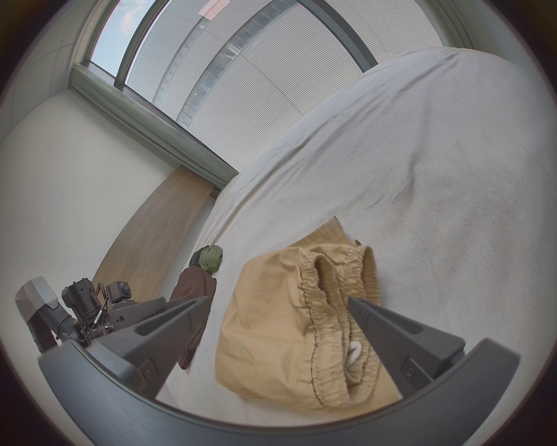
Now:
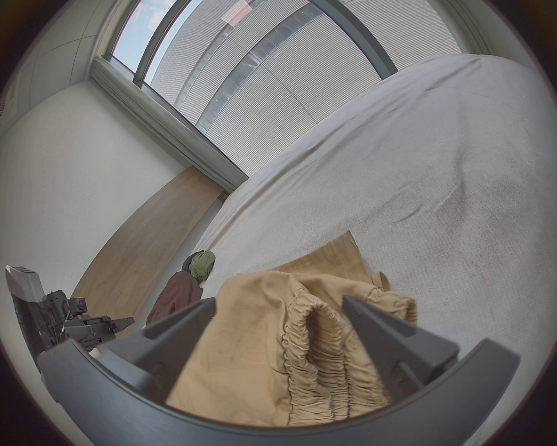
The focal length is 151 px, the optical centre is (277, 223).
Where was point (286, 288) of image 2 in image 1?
[297, 256]
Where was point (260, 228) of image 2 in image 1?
[263, 219]
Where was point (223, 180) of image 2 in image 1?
[213, 177]
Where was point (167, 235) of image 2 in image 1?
[167, 236]
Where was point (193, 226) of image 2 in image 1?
[190, 224]
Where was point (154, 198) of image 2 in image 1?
[149, 201]
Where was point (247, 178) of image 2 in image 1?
[237, 173]
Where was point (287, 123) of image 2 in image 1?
[272, 117]
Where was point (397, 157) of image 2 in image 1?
[370, 159]
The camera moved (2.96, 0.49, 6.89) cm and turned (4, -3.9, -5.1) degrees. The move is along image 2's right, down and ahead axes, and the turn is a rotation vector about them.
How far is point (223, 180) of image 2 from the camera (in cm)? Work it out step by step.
Match in image 1: (213, 177)
Lens distortion: small
Corrected for the turn = (213, 177) rotated by (-4, 3.9, 5.1) degrees = (230, 184)
Disparity in x = 230 - 223 = 7 px, too small to triangulate
Depth by eye ~ 130.0 cm
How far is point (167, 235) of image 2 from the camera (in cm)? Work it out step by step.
Match in image 1: (167, 236)
Lens distortion: too large to triangulate
Depth by eye ~ 87.3 cm
